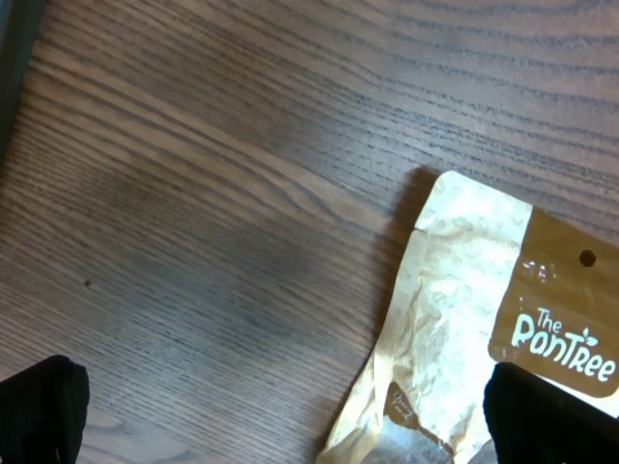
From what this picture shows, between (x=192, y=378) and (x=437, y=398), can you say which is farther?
(x=192, y=378)

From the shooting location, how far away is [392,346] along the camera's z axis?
19.8 centimetres

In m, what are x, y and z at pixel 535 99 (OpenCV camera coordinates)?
(0.102, -0.060, 0.196)

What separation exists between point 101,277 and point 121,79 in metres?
0.097

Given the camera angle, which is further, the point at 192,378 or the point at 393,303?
the point at 192,378

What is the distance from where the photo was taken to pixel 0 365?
0.214m

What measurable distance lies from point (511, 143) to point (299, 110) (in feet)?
0.325

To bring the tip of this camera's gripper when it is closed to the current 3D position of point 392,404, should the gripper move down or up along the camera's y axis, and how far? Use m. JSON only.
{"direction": "down", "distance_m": 0.050}

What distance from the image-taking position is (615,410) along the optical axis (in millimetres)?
196

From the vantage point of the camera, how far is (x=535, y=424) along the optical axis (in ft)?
0.265

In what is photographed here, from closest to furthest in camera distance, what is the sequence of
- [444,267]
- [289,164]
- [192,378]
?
1. [444,267]
2. [289,164]
3. [192,378]

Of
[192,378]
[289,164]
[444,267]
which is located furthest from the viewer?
[192,378]

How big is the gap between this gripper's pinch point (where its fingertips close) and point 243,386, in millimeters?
136

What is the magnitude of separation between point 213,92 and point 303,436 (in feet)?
0.602

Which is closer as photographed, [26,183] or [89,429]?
[26,183]

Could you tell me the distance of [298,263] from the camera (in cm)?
20.7

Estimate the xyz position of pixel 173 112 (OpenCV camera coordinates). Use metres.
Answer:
(-0.063, -0.055, 0.190)

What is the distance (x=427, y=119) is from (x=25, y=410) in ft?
0.600

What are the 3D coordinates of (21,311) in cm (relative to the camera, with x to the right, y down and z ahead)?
(-15.1, 4.2, 20.8)

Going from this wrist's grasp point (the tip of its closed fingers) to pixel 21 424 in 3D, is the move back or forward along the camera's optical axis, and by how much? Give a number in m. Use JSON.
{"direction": "back", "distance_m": 0.022}

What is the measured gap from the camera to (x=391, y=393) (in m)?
0.205

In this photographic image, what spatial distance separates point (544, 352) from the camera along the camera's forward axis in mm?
181

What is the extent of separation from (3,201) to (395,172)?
19.2cm

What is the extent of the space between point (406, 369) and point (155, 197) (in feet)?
0.464

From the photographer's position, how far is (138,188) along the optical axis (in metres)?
0.197

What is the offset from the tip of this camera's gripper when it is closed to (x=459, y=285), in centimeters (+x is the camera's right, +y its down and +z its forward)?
(6.9, -1.2, 8.1)

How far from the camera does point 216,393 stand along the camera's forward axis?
220mm
